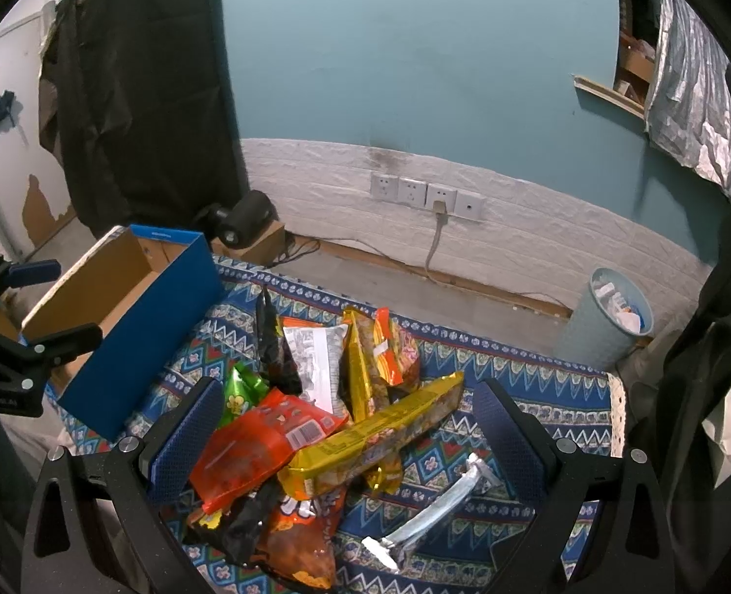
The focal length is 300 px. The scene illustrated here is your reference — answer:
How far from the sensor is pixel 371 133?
2.487 feet

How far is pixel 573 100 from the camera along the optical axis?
472mm

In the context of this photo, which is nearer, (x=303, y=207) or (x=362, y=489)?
(x=362, y=489)

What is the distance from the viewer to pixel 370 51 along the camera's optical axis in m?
0.583

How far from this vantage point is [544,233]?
0.746m

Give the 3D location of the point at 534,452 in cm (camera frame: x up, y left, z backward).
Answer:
(-4.3, -4.7, -6.6)

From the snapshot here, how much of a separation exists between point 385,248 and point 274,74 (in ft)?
2.264

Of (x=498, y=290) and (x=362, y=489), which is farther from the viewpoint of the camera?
(x=498, y=290)

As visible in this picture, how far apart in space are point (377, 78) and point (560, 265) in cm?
74.5

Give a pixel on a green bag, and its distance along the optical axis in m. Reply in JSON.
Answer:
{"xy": [240, 397], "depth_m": 0.282}

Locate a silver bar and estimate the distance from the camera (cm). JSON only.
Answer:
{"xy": [431, 514], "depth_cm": 23.1}

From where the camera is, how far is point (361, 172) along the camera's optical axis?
859 mm

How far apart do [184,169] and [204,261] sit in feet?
1.951

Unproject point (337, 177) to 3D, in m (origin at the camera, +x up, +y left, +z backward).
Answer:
(0.378, 0.085, -0.898)

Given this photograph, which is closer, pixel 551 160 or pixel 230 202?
pixel 551 160

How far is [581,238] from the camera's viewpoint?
0.697m

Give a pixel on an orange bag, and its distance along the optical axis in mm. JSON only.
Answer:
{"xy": [259, 441], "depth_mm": 223}

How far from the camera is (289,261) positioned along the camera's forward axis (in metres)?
1.085

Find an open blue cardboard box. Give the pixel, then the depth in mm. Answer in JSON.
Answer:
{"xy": [132, 323], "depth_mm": 281}

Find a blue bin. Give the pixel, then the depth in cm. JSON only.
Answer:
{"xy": [607, 319], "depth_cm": 54.9}

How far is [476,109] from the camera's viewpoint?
605 mm

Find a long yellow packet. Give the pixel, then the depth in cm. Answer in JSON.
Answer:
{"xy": [377, 431], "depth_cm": 23.9}

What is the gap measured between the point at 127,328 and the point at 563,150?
92.7 centimetres
